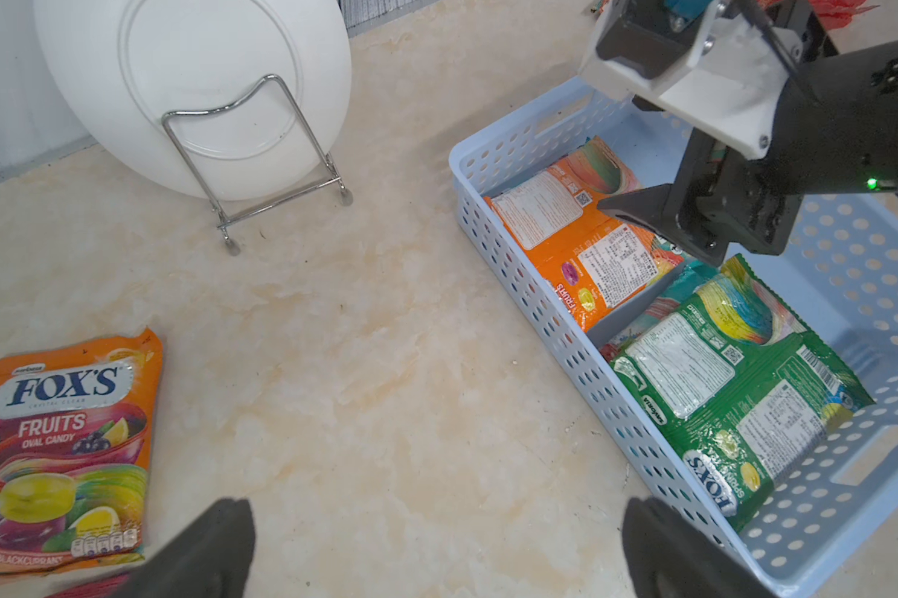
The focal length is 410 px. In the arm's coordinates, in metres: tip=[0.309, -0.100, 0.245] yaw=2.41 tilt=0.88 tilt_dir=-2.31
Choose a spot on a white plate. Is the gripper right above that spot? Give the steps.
White plate: pixel (184, 0)
Going straight down, the gripper lands at: (425, 481)
Error right in the image ≈ -0.149 m
Error up in the image ≈ 0.260 m
Image right, in the arm's axes = (cos(yaw), sin(yaw)) = (cos(2.41), sin(2.41)) = (-0.744, 0.668)
Image up, in the arm's axes = (-sin(yaw), cos(yaw)) = (-0.668, -0.744)
Move = error right × image right + error up × image up = -0.149 × (-0.744, 0.668) + 0.260 × (-0.668, -0.744) = (-0.063, -0.293) m
Goal = tip + move = (0.309, -0.100) + (-0.063, -0.293) = (0.246, -0.393) m
Distance to move = √((-0.063)² + (-0.293)²) = 0.300 m
Lined up (within 0.02 m)? 0.300 ≥ 0.02, so no
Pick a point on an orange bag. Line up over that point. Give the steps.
Orange bag: pixel (55, 493)
Going straight down, the gripper lands at: (425, 481)
Error right in the image ≈ -0.259 m
Error up in the image ≈ -0.004 m
Image right, in the arm's axes = (cos(yaw), sin(yaw)) = (cos(2.41), sin(2.41)) = (-0.744, 0.668)
Image up, in the arm's axes = (-sin(yaw), cos(yaw)) = (-0.668, -0.744)
Move = error right × image right + error up × image up = -0.259 × (-0.744, 0.668) + (-0.004) × (-0.668, -0.744) = (0.195, -0.170) m
Goal = tip + move = (0.309, -0.100) + (0.195, -0.170) = (0.504, -0.270) m
Distance to move = √(0.195² + (-0.170)²) = 0.259 m
Lined up to begin with (within 0.02 m)? 0.259 ≥ 0.02, so no
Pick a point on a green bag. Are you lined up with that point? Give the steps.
Green bag: pixel (732, 375)
Going straight down, the gripper lands at: (425, 481)
Error right in the image ≈ 0.221 m
Error up in the image ≈ 0.065 m
Image right, in the arm's axes = (cos(yaw), sin(yaw)) = (cos(2.41), sin(2.41)) = (-0.744, 0.668)
Image up, in the arm's axes = (-sin(yaw), cos(yaw)) = (-0.668, -0.744)
Move = error right × image right + error up × image up = 0.221 × (-0.744, 0.668) + 0.065 × (-0.668, -0.744) = (-0.208, 0.099) m
Goal = tip + move = (0.309, -0.100) + (-0.208, 0.099) = (0.101, -0.001) m
Distance to move = √((-0.208)² + 0.099²) = 0.230 m
Lined up (within 0.02 m)? 0.230 ≥ 0.02, so no
